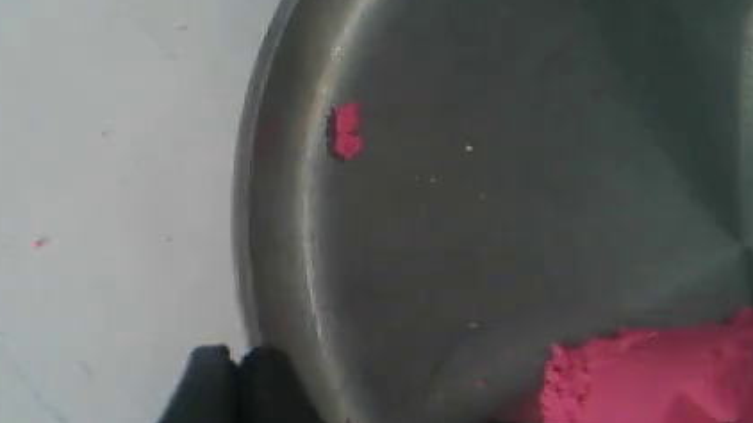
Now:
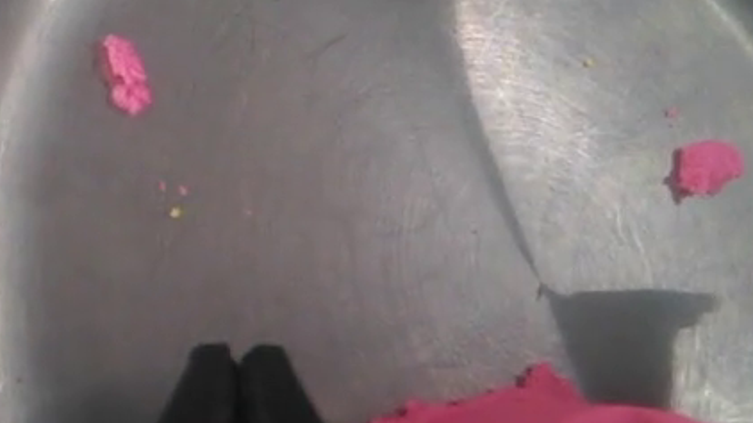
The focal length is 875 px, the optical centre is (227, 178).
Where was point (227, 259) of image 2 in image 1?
[471, 230]
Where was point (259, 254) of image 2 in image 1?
[496, 226]
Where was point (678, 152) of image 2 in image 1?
out of view
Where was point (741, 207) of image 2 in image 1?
out of view
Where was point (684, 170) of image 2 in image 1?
out of view
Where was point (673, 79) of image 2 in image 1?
out of view
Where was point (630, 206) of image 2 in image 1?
out of view
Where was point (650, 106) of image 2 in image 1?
out of view
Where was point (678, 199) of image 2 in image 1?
out of view
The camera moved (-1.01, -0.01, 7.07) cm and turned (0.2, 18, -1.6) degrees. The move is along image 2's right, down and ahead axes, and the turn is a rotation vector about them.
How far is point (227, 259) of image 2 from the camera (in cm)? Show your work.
In image 1: (471, 230)
Lens distortion: small
Corrected for the turn = (471, 230) rotated by (-0.2, -18, 1.6) degrees = (189, 234)
Parallax in x = 189 - 227 = -38 px
Pixels from centre = 189 - 227 = -38 px
Depth = (focal length * move right - pixels from centre * move ahead) / parallax = (875 * (-1.01) - (-38) * 7.07) / (-38) = (-883.75 - (-268.66)) / (-38) = -615.09 / (-38) = 16.2 cm
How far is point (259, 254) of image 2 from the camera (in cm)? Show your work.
In image 1: (496, 226)
Lens distortion: small
Corrected for the turn = (496, 226) rotated by (-0.2, -18, 1.6) degrees = (212, 230)
Parallax in x = 212 - 259 = -47 px
Pixels from centre = 212 - 227 = -15 px
Depth = (focal length * move right - pixels from centre * move ahead) / parallax = (875 * (-1.01) - (-15) * 7.07) / (-47) = (-883.75 - (-106.05)) / (-47) = -777.7 / (-47) = 16.5 cm
